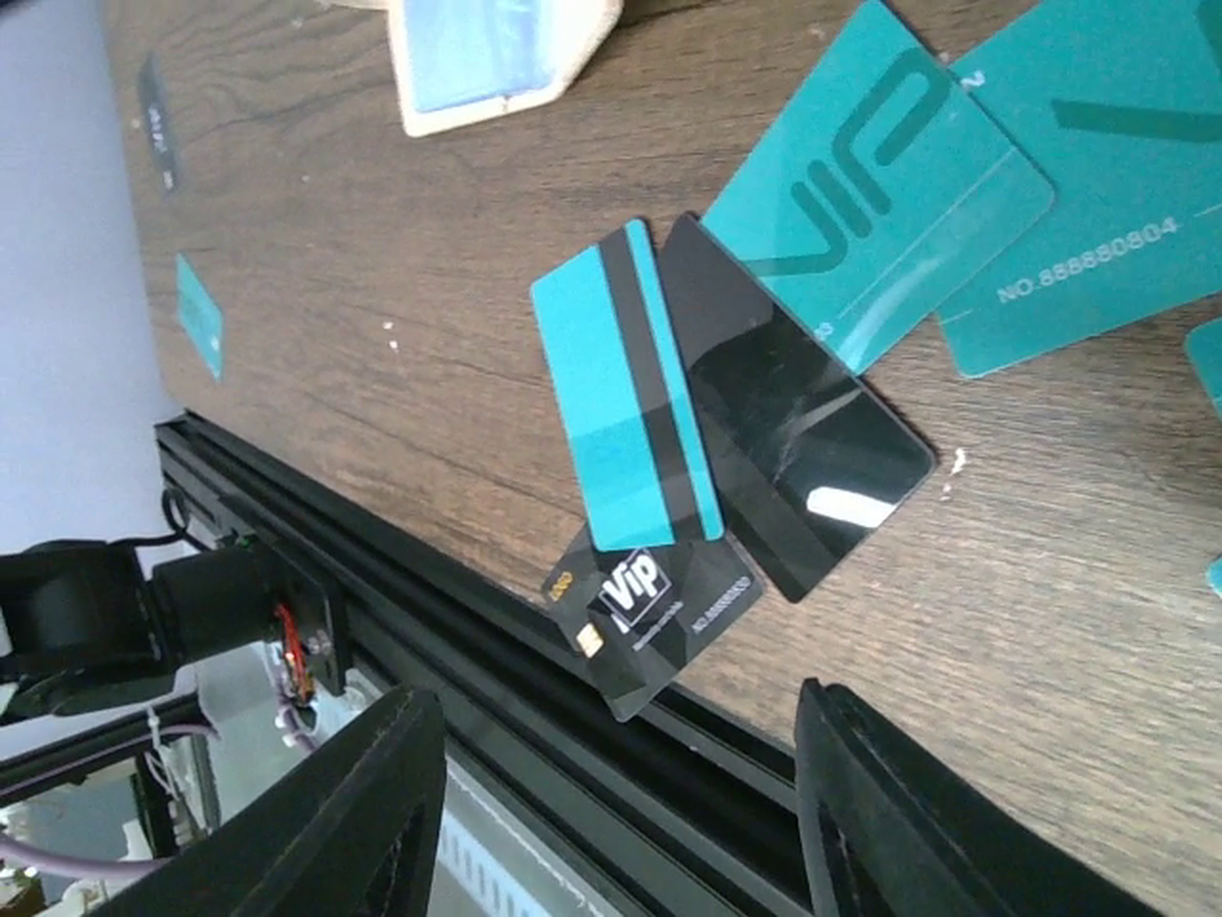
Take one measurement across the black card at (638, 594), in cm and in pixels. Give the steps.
Physical size ~ 5.4 cm
Edges: (579, 531), (696, 655)
Size in the image = sqrt((696 - 579)**2 + (655 - 531)**2) = 170 px
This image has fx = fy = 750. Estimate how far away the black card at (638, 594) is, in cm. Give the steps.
Distance from the camera = focal length * physical size / size in the image = 750 * 5.4 / 170 = 23.8 cm
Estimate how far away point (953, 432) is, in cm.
14.5
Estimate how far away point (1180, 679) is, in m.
0.125
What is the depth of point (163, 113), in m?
0.478
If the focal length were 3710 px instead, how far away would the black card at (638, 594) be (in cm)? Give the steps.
Distance from the camera = focal length * physical size / size in the image = 3710 * 5.4 / 170 = 117.8 cm
